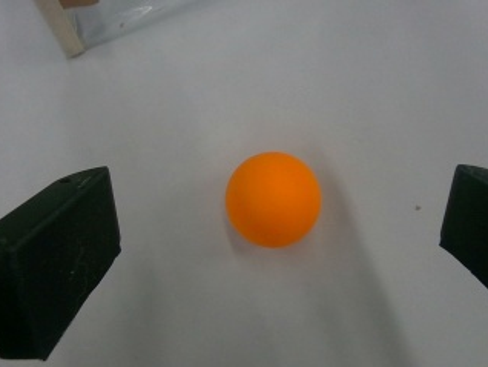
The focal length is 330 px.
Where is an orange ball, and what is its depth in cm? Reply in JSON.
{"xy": [273, 195], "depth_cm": 13.0}
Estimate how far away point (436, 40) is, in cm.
17.7
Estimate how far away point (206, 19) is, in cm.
18.9
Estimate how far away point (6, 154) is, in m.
0.178
